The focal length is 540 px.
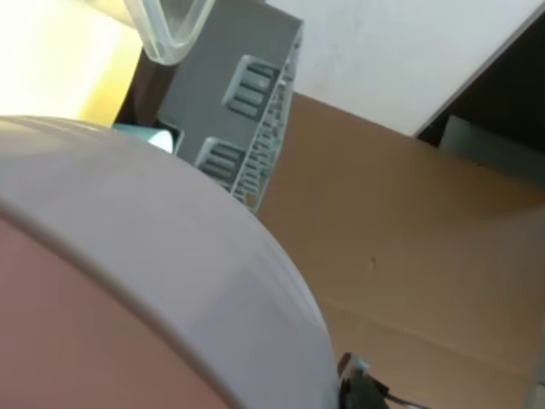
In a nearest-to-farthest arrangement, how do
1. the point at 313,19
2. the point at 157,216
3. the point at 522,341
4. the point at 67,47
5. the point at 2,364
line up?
1. the point at 157,216
2. the point at 2,364
3. the point at 67,47
4. the point at 313,19
5. the point at 522,341

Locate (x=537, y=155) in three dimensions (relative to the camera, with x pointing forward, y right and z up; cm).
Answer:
(116.4, 59.9, 11.1)

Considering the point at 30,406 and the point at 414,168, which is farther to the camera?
the point at 414,168

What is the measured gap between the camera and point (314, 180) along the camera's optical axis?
1.158 meters

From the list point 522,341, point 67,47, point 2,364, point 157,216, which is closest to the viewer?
point 157,216

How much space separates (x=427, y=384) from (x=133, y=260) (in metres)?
1.142

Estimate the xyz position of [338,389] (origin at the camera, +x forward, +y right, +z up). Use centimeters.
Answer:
(8.4, 1.0, -2.9)

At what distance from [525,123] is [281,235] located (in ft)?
1.770

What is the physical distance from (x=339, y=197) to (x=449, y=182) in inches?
9.70

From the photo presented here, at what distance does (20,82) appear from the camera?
295 mm

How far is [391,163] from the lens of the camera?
116.4cm

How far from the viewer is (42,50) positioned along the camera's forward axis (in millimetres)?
302

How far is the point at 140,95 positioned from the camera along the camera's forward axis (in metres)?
0.480

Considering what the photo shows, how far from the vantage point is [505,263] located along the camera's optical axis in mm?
1126

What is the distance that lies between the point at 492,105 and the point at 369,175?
0.976 ft

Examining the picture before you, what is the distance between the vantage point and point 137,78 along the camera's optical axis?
0.460m

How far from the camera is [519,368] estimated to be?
1.090m

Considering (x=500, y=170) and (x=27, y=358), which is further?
(x=500, y=170)

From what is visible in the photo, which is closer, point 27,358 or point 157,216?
point 157,216

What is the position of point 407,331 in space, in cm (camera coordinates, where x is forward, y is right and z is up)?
(110.4, 28.5, -26.6)

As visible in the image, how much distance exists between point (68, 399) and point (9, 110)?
0.207m

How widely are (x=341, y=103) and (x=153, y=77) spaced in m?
0.717

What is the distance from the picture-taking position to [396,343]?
110.1 centimetres
